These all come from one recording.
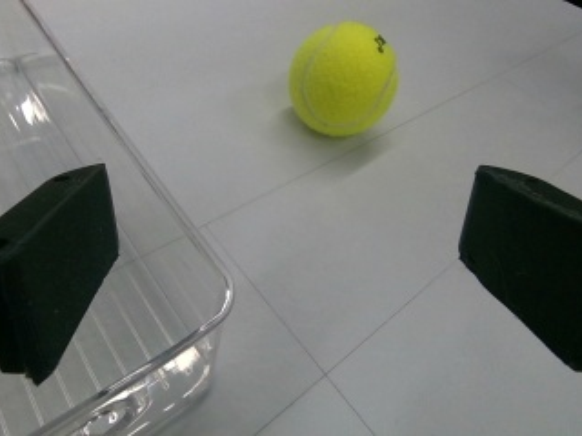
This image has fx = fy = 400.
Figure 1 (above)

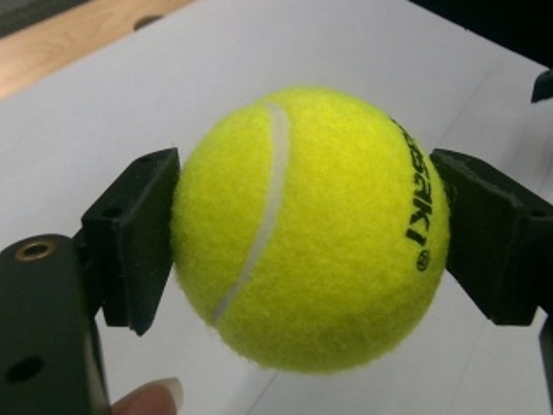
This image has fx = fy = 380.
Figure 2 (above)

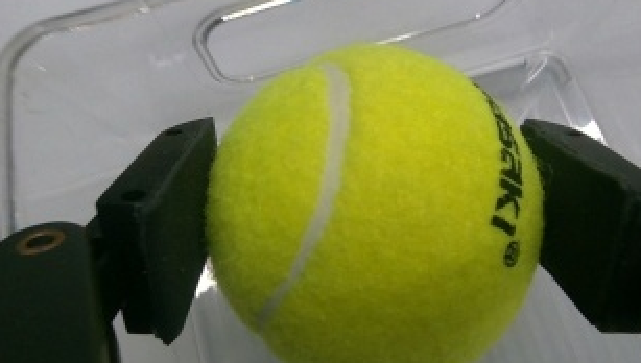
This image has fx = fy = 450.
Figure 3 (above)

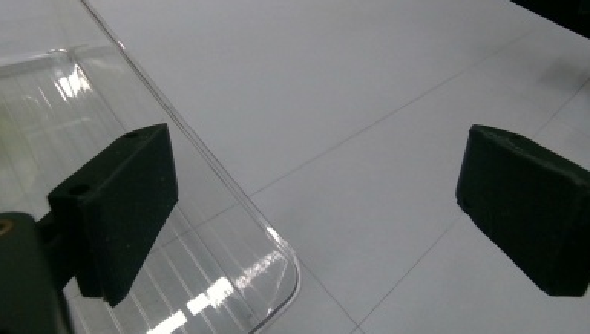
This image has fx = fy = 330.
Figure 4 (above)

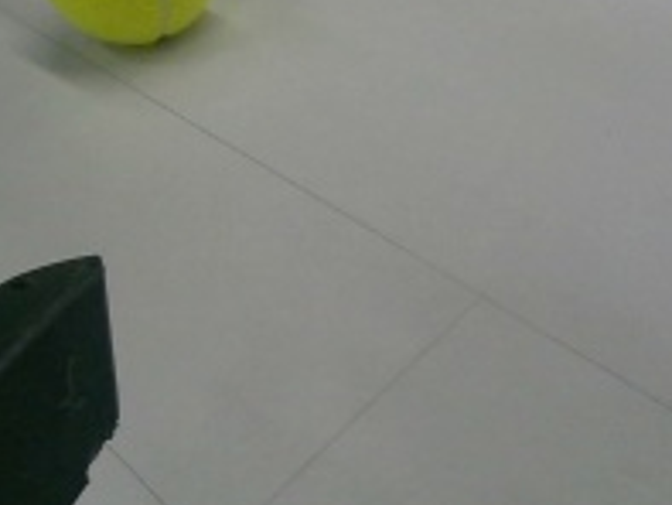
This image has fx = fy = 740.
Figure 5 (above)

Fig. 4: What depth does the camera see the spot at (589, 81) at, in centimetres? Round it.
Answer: 39
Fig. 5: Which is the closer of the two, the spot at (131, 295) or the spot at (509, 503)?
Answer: spot at (509, 503)
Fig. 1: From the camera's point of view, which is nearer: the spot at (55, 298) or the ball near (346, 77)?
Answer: spot at (55, 298)
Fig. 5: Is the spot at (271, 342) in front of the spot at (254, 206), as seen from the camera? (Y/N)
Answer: Y
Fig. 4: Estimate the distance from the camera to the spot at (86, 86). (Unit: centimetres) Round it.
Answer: 23
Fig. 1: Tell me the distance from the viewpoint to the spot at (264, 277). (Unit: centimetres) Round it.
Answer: 19
